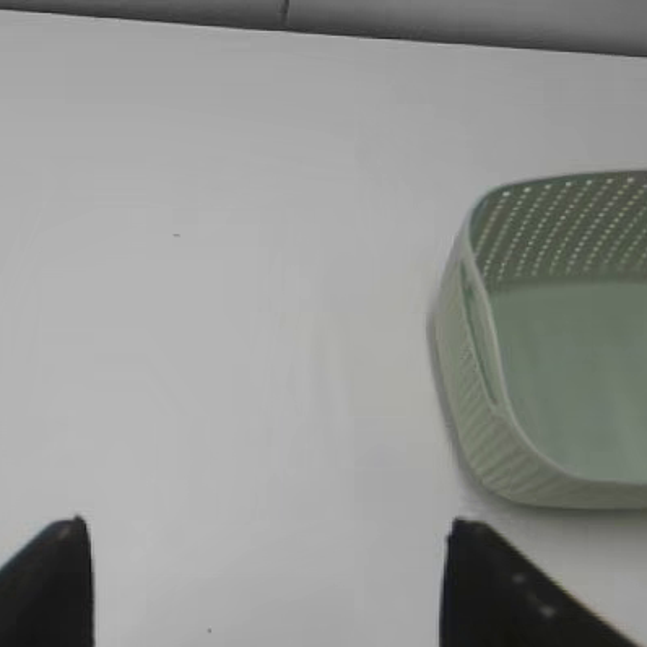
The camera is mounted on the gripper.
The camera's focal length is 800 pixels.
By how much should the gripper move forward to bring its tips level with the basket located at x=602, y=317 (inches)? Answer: 14.7 in
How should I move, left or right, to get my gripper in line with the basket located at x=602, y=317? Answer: right
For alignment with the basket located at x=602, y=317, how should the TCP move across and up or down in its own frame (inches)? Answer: 8.4 in right; 3.1 in down
